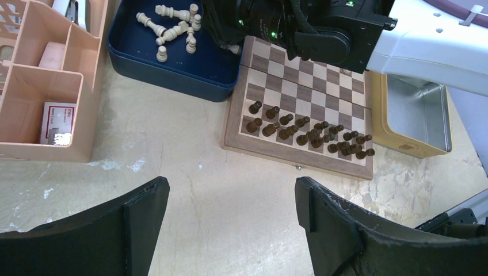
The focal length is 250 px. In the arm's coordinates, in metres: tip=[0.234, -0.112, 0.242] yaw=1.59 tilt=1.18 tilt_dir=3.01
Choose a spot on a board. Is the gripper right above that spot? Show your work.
Board: at (317, 91)
Spot straight below the gripper: (187, 206)
Offset right in the image ≈ 0.219 m
Offset up in the image ≈ 0.210 m
Image right, in the arm's axes = (cos(yaw), sin(yaw)) = (cos(1.59), sin(1.59)) = (-0.019, 1.000)
Image up, in the arm's axes = (-sin(yaw), cos(yaw)) = (-1.000, -0.019)
Move = offset right · image right + offset up · image up = 0.219 · (-0.019, 1.000) + 0.210 · (-1.000, -0.019) = (-0.214, 0.215) m
New position = tip + move = (0.234, -0.112) + (-0.214, 0.215) = (0.020, 0.103) m
Length of the move = √((-0.214)² + 0.215²) = 0.303 m
Lined up (within 0.02 m)? 0.303 ≥ 0.02, so no
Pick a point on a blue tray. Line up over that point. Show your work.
Blue tray: at (133, 57)
Spot straight below the gripper: (187, 206)
Offset right in the image ≈ -0.093 m
Offset up in the image ≈ 0.185 m
Image right, in the arm's axes = (cos(yaw), sin(yaw)) = (cos(1.59), sin(1.59)) = (-0.019, 1.000)
Image up, in the arm's axes = (-sin(yaw), cos(yaw)) = (-1.000, -0.019)
Move = offset right · image right + offset up · image up = -0.093 · (-0.019, 1.000) + 0.185 · (-1.000, -0.019) = (-0.183, -0.097) m
New position = tip + move = (0.234, -0.112) + (-0.183, -0.097) = (0.051, -0.209) m
Length of the move = √((-0.183)² + (-0.097)²) = 0.207 m
Already lined up (within 0.02 m)? 0.207 ≥ 0.02, so no
